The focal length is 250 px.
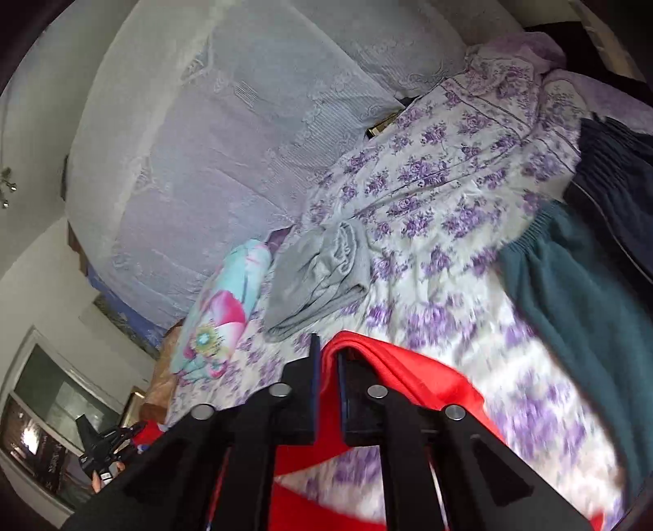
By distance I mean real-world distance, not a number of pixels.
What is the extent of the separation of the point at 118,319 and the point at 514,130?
2297 mm

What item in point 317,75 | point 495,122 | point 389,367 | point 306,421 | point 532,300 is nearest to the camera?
point 306,421

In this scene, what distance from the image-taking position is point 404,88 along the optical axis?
0.417m

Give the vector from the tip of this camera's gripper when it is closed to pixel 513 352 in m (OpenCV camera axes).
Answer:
(0.160, 0.028, 0.039)

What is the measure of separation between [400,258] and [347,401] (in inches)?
12.72

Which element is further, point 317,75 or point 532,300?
point 317,75

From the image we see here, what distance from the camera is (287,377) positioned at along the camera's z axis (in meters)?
0.089

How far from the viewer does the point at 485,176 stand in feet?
1.040

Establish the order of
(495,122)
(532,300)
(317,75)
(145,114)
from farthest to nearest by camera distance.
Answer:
(145,114) > (317,75) > (495,122) > (532,300)

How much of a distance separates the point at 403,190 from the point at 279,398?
1.466ft

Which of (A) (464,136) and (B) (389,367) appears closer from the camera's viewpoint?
(B) (389,367)

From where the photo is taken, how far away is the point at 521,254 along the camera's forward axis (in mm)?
198

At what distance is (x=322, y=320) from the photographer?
41.9cm

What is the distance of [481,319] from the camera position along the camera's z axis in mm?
215

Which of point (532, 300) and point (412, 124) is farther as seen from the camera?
point (412, 124)

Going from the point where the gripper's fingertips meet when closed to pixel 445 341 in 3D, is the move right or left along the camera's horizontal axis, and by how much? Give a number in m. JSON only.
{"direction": "right", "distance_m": 0.120}

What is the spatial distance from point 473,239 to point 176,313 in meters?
1.273

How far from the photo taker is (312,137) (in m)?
0.533

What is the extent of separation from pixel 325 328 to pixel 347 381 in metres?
0.315

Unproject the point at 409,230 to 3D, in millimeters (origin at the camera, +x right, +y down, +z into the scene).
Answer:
(133, -80, 396)

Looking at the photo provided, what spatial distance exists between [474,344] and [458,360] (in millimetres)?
21

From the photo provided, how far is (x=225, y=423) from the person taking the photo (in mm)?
66

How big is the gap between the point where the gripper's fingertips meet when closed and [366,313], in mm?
231

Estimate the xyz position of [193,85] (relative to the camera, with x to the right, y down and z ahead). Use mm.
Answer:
(-378, -541, 472)

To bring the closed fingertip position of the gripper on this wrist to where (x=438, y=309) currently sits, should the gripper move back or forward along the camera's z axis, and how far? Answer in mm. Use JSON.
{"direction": "forward", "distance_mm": 136}

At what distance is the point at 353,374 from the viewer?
91 mm

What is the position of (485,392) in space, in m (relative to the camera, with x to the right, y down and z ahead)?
(0.134, 0.097, 0.168)
